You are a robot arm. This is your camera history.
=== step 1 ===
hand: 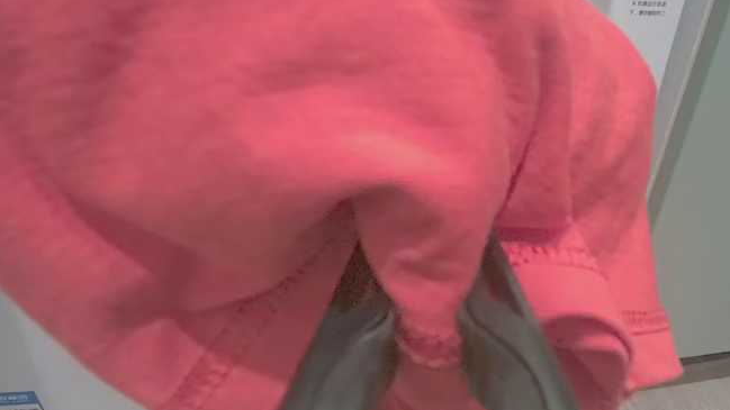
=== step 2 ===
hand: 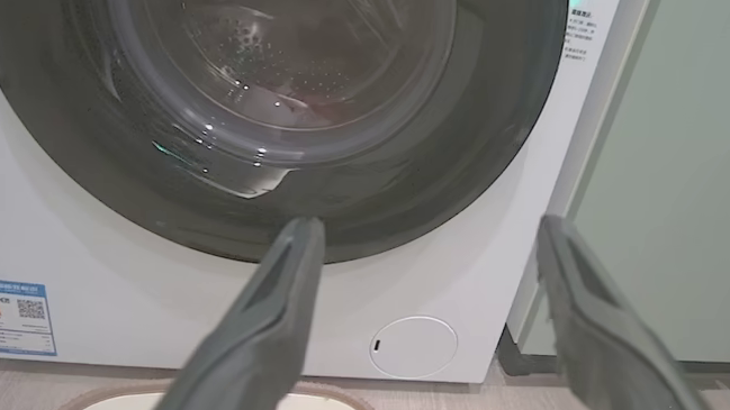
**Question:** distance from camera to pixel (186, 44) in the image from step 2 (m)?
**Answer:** Looks like 0.542 m.

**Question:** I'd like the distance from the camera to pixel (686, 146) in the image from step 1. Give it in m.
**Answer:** It's roughly 0.437 m from the lens.

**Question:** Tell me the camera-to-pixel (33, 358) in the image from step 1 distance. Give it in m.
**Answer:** Looks like 0.516 m.

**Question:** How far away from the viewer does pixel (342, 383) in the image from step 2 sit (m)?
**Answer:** 0.761 m.

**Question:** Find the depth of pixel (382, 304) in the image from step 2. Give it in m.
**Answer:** Around 0.669 m.

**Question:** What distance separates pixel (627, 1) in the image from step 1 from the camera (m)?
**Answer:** That's 0.354 m.

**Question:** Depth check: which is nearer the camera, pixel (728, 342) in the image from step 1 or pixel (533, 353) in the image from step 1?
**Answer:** Pixel (533, 353) in the image from step 1, by the look of it.

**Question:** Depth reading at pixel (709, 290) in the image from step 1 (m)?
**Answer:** It's about 0.548 m away.

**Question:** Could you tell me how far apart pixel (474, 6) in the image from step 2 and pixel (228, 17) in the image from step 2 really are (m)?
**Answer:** About 0.229 m, straight-line.

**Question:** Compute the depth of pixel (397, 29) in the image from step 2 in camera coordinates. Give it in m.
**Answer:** Roughly 0.513 m from the viewpoint.

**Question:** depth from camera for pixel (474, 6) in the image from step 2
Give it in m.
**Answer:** That's 0.472 m.

